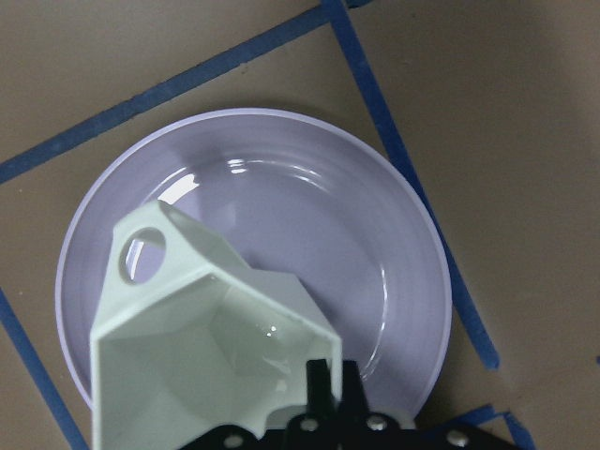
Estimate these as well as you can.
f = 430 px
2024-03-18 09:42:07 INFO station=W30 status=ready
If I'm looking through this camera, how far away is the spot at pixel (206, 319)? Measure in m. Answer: 0.219 m
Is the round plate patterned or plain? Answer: The plate is plain and smooth, with shiny reflections on it.
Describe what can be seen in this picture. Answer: A round, pale purple plate sits on a brownish surface marked with strips of tape. A pale, angular, hollow object with a round hole is above part of the plate. Dark gripper parts with round fasteners show at the bottom edge.
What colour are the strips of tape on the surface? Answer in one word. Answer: Blue
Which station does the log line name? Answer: Station W30
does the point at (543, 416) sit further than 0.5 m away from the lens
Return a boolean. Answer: false
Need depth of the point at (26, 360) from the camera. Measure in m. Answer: 0.250 m
